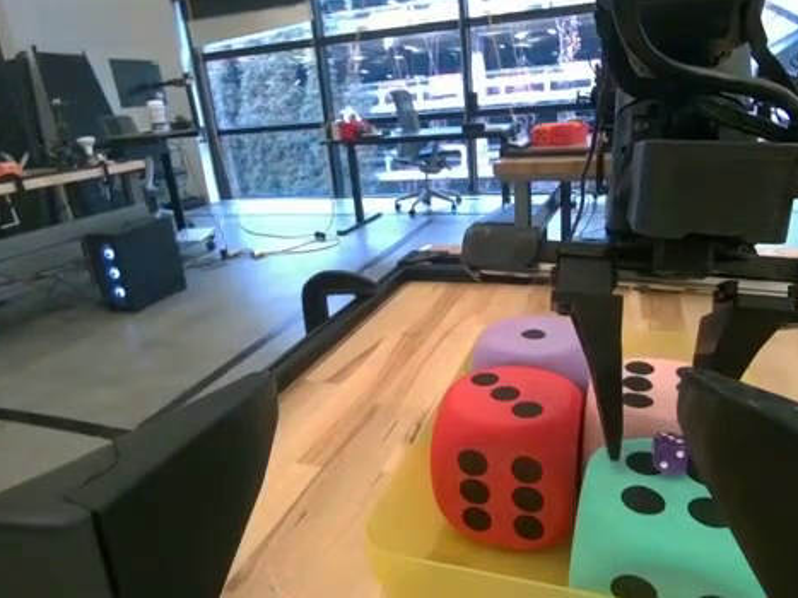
Turn the picture a quarter turn counterclockwise: would the dice @ x=655, y=544 be above or below the red die @ x=506, y=433? Return JSON. -> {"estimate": "above"}
At a constant speed, which of the pink die @ x=650, y=378 or the dice @ x=655, y=544 would the camera reach sooner if heading straight for it? Return JSON. -> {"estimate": "the dice"}
Which of left or right would make the claim 'the dice @ x=655, y=544 isn't on the gripper's ___' the truth, judging by the camera view? Return JSON. -> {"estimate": "left"}
Scanning the image right to left, which of the purple die @ x=668, y=445 or the red die @ x=506, y=433 would the arm reach last? Return JSON. -> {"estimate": "the red die"}
If the pink die @ x=650, y=378 were pushed directly toward the centre of the photo, which way would it move in the image, right or left? Return JSON. -> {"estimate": "left"}
Suppose the pink die @ x=650, y=378 and the dice @ x=655, y=544 traded spots. Would the pink die @ x=650, y=378 then be nearer the camera than the dice @ x=655, y=544? Return JSON. -> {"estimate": "yes"}
